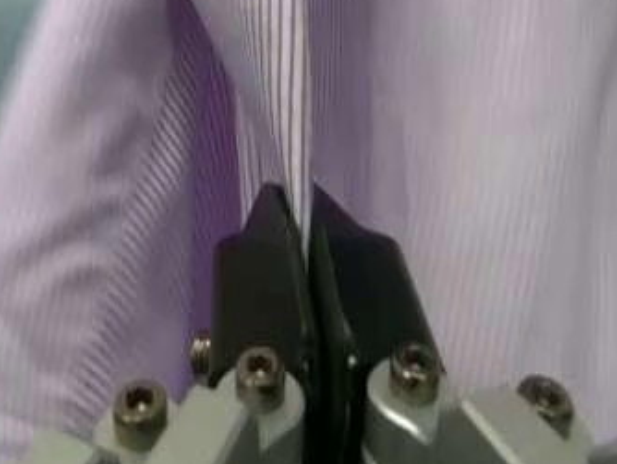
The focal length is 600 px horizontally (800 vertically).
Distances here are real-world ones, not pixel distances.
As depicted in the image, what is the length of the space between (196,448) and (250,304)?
0.032m

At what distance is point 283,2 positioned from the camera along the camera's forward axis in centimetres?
12.8

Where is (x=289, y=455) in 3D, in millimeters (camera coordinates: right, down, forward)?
(-3, 25, 90)

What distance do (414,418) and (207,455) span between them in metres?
0.032

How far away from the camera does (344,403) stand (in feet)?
0.321

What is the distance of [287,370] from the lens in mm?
96

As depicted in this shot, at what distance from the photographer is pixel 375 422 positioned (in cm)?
9.2

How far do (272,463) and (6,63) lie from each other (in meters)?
0.505

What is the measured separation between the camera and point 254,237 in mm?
119

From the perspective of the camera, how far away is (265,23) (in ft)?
0.429

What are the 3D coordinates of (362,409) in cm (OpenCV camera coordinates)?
(0.8, 2.1, 9.8)

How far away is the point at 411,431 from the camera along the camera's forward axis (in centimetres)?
8.9

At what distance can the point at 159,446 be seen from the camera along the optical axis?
0.075 metres

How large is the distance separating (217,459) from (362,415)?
0.032 meters

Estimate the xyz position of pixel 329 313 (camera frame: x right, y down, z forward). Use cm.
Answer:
(0.3, 1.0, 10.5)

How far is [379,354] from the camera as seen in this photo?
97 mm
